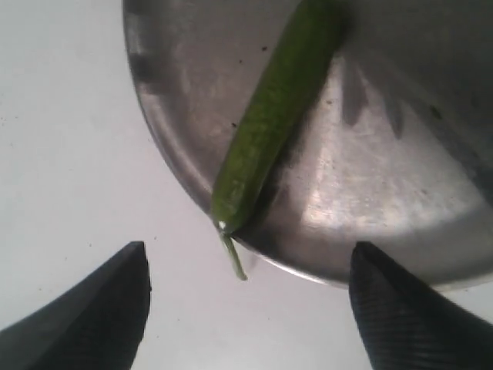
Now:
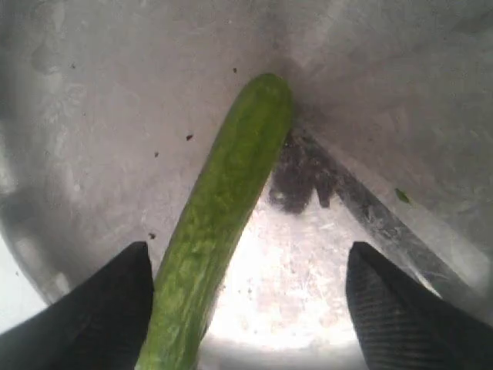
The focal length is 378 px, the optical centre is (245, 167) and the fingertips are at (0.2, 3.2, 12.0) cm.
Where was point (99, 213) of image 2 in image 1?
[199, 103]
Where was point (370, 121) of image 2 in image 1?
[412, 37]
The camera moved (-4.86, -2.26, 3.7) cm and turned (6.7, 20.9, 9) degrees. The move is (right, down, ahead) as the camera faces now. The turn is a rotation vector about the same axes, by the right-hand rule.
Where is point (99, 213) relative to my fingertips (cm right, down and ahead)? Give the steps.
In image 1: (199, 103)
Lens distortion: small
With the camera's turn undone = (199, 103) rotated by (-6.7, -20.9, -9) degrees = (40, 164)
Disparity in x = 40 − 99 = -59 px
Pixels from centre = 40 − 245 = -205 px
Depth = (focal length × move right − pixels from centre × move ahead) / disparity = (378 × (-4.86) − (-205) × 3.7) / (-59) = (-1837.08 − (-758.5)) / (-59) = -1078.58 / (-59) = 18.3 cm
Right of the camera = (x − centre x) × depth / focal length = (99 − 245) × 18.3 / 378 = -7.1 cm
Down from the camera = (y − centre y) × depth / focal length = (213 − 167) × 18.3 / 378 = 2.2 cm
From the fingertips = (right, down, depth) − fingertips = (-7.1, 2.2, 18.3) − (0.2, 3.2, 12.0) = (-7.3, -1.0, 6.3) cm
Would closing now pinch that exact spot? no
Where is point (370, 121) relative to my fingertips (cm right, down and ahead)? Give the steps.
In image 1: (412, 37)
Lens distortion: small
With the camera's turn undone = (412, 37) rotated by (-6.7, -20.9, -9) degrees = (246, 81)
Disparity in x = 246 − 370 = -124 px
Pixels from centre = 246 − 245 = 1 px
Depth = (focal length × move right − pixels from centre × move ahead) / disparity = (378 × (-4.86) − 1 × 3.7) / (-124) = (-1837.08 − 3.7) / (-124) = -1840.78 / (-124) = 14.8 cm
Right of the camera = (x − centre x) × depth / focal length = (370 − 245) × 14.8 / 378 = 4.9 cm
Down from the camera = (y − centre y) × depth / focal length = (121 − 167) × 14.8 / 378 = -1.8 cm
From the fingertips = (right, down, depth) − fingertips = (4.9, -1.8, 14.8) − (0.2, 3.2, 12.0) = (4.7, -5.0, 2.8) cm
Would closing now pinch that exact spot? no
